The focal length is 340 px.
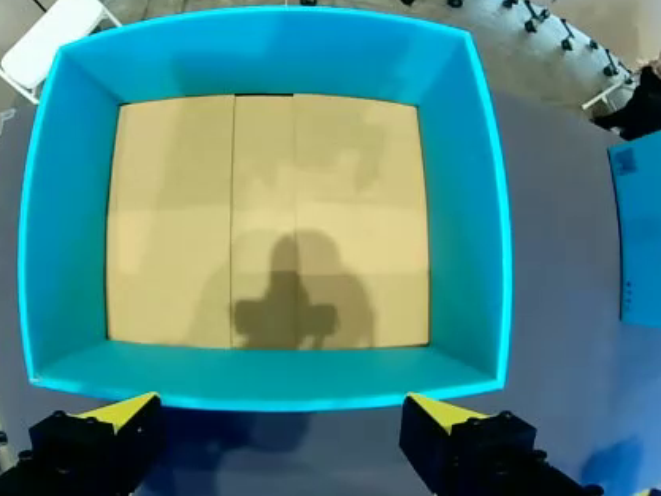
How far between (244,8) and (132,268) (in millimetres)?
279

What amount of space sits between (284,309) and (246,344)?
53 mm

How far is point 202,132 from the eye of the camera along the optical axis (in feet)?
1.090

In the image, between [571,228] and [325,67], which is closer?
[325,67]

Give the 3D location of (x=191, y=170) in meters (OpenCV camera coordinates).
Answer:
(-0.146, -0.085, 0.328)

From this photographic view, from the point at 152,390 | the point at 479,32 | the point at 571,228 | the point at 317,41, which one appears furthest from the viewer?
the point at 479,32

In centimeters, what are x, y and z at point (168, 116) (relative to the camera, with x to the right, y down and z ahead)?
(-17.7, -15.3, 32.8)

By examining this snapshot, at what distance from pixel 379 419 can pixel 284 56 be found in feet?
1.286

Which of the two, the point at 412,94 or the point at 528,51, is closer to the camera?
the point at 412,94

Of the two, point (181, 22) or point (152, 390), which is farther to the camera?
point (181, 22)

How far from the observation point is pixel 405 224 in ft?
1.170

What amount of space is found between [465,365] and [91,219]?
0.387 meters

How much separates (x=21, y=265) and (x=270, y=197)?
24.5 cm

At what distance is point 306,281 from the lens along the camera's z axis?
0.337 metres

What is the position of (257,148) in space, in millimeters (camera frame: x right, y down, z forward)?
(-75, -107, 340)

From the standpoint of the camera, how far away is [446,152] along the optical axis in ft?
1.021

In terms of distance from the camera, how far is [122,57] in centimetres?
23.6

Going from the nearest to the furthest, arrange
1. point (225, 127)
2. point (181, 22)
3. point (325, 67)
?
point (181, 22) → point (325, 67) → point (225, 127)

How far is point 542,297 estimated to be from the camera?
0.385 m

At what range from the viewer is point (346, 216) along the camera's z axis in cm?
34.8

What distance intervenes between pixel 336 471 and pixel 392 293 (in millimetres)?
219

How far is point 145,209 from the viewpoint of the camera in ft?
1.044

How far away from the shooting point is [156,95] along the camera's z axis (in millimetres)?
318
